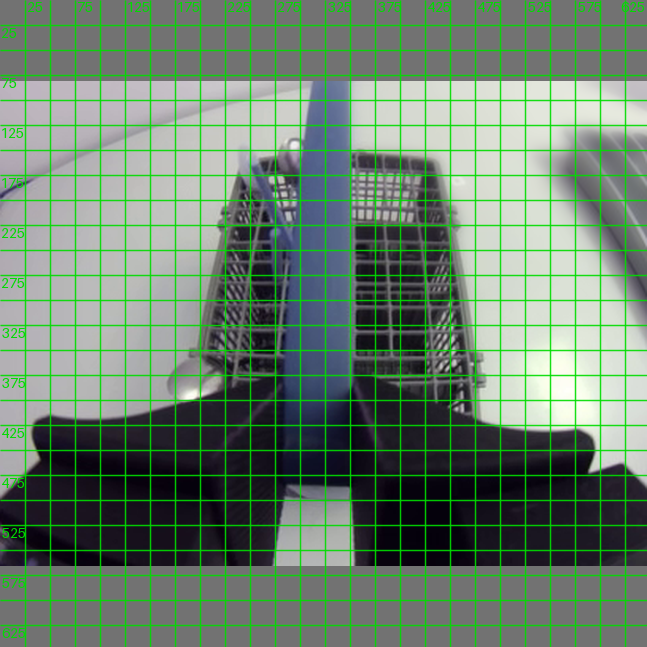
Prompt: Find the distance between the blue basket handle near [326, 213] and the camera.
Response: roughly 11.2 centimeters

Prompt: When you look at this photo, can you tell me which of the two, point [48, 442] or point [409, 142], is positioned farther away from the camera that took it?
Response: point [409, 142]

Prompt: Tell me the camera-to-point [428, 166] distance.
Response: roughly 23.5 centimeters

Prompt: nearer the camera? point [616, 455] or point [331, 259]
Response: point [331, 259]

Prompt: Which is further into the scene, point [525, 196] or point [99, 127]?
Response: point [99, 127]

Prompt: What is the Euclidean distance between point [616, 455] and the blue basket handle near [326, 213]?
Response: roughly 34.6 centimeters

